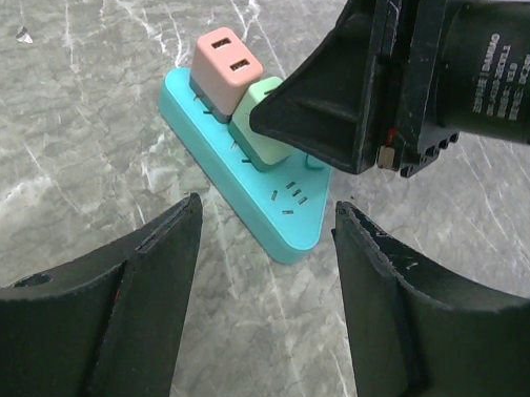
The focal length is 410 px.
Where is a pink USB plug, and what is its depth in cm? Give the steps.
Pixel: (225, 67)
Endpoints: (196, 42), (242, 95)
Span in the image = sqrt((242 - 196)**2 + (95 - 42)**2) = 70 px
Physical span ~ 4.1 cm
Depth = focal length * physical span / span in the image = 410 * 4.1 / 70 = 24.0 cm
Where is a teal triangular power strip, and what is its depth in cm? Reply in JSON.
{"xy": [279, 203], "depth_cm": 25.9}
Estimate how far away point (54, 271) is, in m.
0.083
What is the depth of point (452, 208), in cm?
41.1
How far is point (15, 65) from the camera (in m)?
0.256
